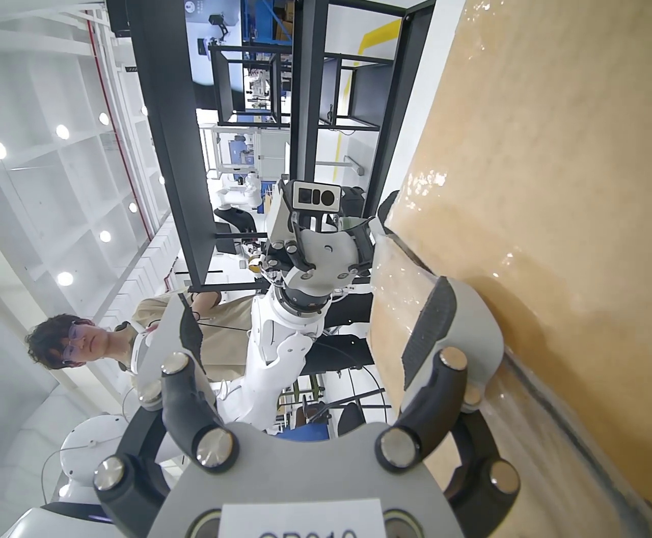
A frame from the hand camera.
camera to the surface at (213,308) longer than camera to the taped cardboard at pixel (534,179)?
Yep
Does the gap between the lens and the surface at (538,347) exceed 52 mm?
Yep
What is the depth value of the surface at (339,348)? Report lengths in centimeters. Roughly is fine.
The camera is 88 cm from the surface at (339,348).
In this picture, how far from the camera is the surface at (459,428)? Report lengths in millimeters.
74 mm.
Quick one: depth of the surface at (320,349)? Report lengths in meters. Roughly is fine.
Somewhere near 0.85 m.
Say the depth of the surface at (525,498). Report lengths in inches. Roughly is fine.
The depth is 3 in.
